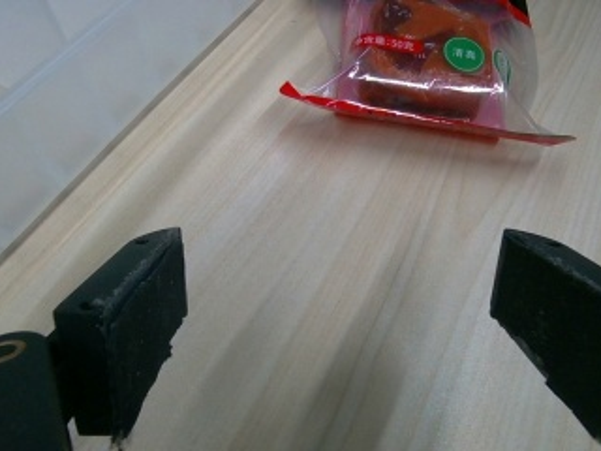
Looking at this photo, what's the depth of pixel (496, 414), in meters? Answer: About 0.126 meters from the camera.
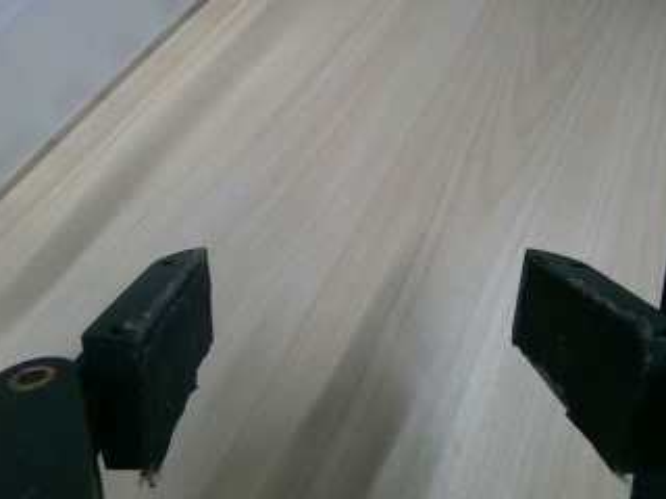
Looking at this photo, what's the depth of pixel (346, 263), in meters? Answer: About 0.146 meters from the camera.
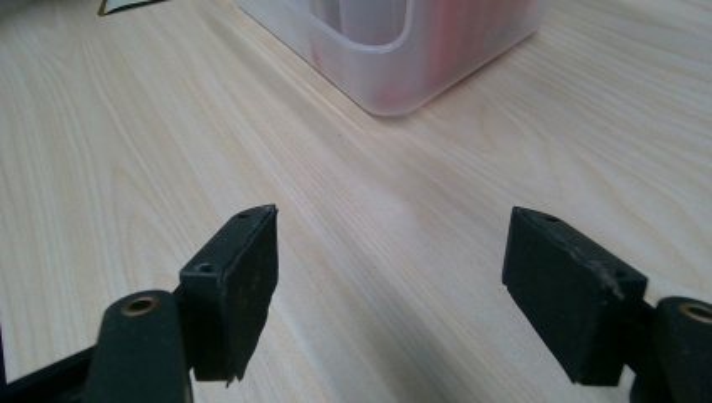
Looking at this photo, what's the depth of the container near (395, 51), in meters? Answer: About 0.151 meters from the camera.
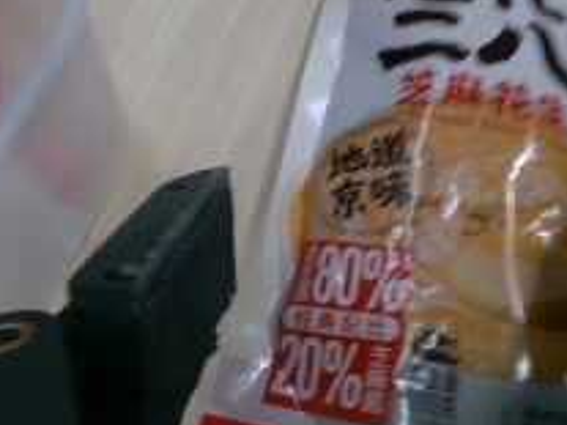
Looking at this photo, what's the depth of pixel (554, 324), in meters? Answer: About 0.097 meters from the camera.
